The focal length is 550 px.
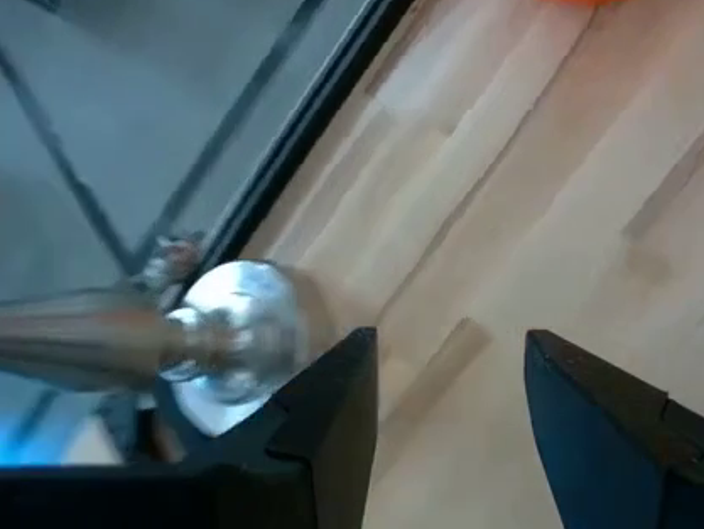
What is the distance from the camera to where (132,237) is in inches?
79.30

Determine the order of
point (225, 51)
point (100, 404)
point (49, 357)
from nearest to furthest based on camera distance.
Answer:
point (49, 357), point (100, 404), point (225, 51)

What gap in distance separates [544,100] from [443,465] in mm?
237

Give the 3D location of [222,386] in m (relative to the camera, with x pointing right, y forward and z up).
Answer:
(-0.088, 0.386, -0.083)

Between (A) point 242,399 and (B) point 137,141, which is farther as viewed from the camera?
(B) point 137,141

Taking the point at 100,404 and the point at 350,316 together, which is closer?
the point at 350,316

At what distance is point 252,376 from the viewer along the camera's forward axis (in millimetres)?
379

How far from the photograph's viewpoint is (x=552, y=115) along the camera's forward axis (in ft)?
1.084

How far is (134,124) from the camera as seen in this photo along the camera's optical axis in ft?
6.941

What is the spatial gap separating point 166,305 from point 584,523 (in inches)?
16.44

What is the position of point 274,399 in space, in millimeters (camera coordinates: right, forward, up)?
(-10, 76, -18)

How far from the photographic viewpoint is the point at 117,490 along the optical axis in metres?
0.037

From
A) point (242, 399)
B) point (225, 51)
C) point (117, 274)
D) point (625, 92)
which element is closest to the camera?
point (625, 92)

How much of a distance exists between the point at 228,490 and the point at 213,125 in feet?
6.364

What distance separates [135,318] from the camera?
319 millimetres

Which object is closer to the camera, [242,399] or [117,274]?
[242,399]

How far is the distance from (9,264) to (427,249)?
8.444ft

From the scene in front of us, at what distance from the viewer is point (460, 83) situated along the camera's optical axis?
37.2cm

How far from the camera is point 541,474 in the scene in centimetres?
30.1

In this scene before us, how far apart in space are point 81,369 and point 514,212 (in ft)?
0.849

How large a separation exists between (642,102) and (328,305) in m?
0.245

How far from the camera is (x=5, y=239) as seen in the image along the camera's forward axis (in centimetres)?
250.8

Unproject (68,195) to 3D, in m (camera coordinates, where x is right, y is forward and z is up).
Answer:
(-1.127, 2.288, 0.278)
